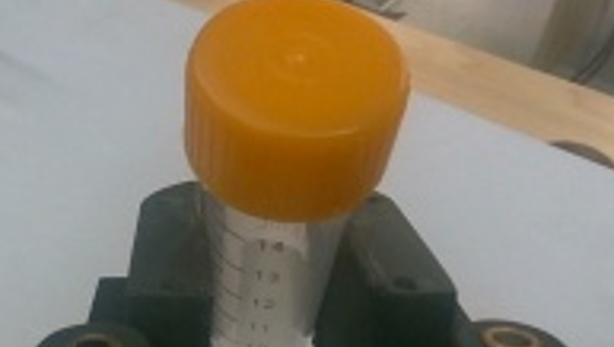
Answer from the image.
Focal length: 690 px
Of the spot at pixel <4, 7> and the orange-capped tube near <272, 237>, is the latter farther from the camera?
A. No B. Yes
A.

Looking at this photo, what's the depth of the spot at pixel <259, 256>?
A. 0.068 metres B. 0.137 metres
A.

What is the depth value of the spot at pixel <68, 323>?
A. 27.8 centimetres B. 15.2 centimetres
A.

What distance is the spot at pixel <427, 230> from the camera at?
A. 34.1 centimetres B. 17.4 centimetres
A.

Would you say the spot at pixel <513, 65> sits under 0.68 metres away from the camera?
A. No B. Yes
B.

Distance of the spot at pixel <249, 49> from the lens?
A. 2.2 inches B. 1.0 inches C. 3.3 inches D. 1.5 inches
A.

